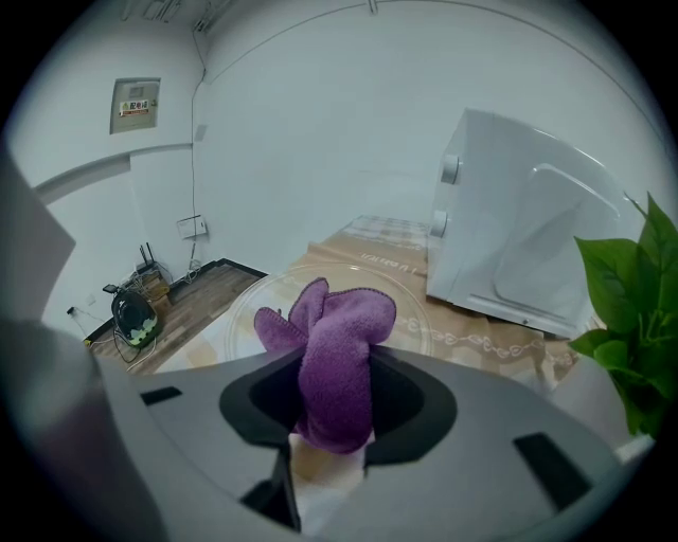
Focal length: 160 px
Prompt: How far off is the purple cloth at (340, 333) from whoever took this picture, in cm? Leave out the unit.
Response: 9

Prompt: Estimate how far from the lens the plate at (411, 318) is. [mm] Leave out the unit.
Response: 197

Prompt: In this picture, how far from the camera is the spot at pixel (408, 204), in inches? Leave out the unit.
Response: 30

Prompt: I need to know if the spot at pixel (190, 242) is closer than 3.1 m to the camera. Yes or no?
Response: Yes.

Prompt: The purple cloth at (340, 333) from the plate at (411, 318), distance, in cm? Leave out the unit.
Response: 15

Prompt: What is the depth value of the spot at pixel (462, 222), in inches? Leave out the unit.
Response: 6

